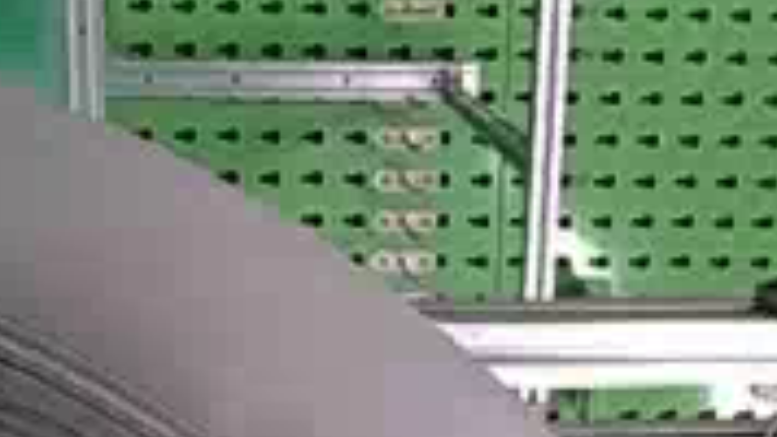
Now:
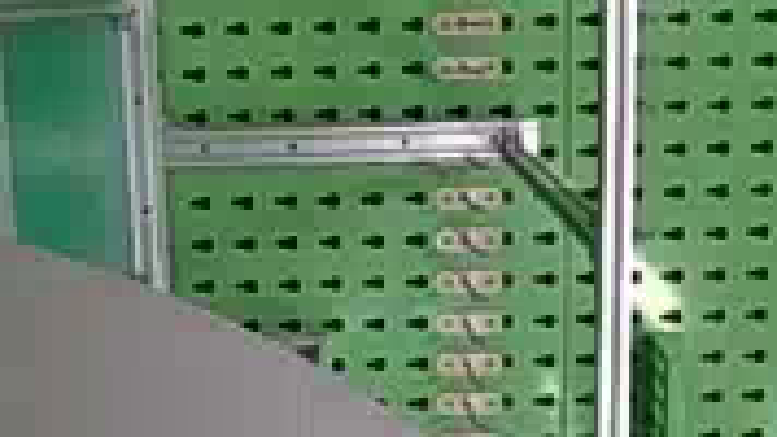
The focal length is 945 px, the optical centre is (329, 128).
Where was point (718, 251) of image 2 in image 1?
[644, 199]
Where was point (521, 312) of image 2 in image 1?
[455, 253]
